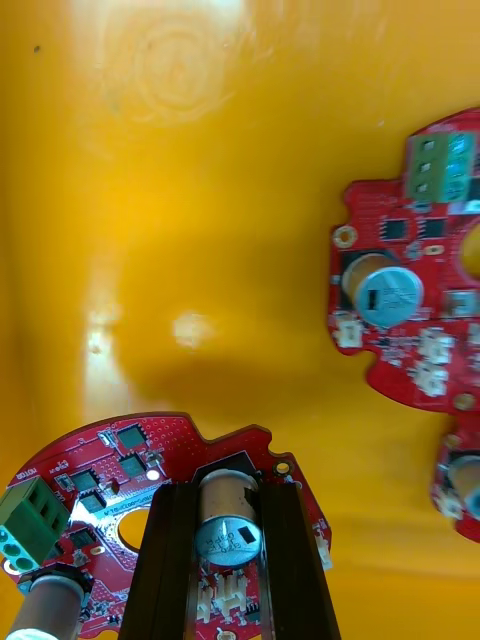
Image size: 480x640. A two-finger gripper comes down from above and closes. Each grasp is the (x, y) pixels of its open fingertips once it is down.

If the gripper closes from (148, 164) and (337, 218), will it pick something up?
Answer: No

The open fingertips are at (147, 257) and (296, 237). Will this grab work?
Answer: No

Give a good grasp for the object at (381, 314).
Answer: [[320, 332], [428, 229]]

